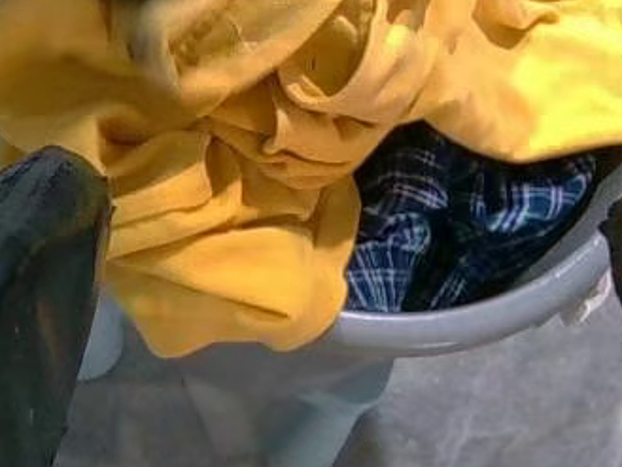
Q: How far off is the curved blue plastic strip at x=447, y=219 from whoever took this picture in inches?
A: Not found.
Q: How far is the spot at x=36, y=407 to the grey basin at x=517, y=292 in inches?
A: 11.3 inches.
